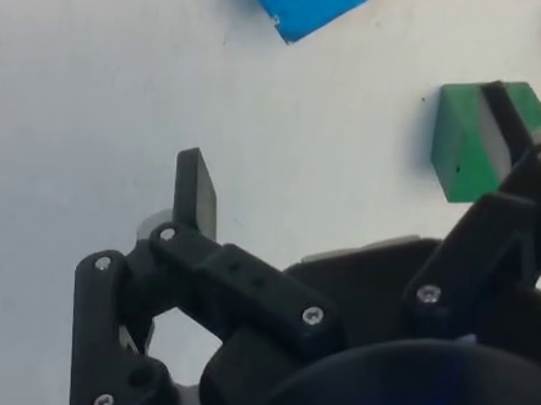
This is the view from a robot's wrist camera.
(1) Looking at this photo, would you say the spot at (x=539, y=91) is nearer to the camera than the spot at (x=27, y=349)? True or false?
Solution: True.
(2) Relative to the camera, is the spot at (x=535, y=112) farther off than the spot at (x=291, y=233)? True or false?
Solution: False.
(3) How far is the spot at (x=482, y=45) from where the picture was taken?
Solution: Around 44.6 cm.
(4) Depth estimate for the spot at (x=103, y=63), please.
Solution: Around 44.2 cm.
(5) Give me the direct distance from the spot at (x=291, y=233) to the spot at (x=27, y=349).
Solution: Somewhere around 22.1 cm.
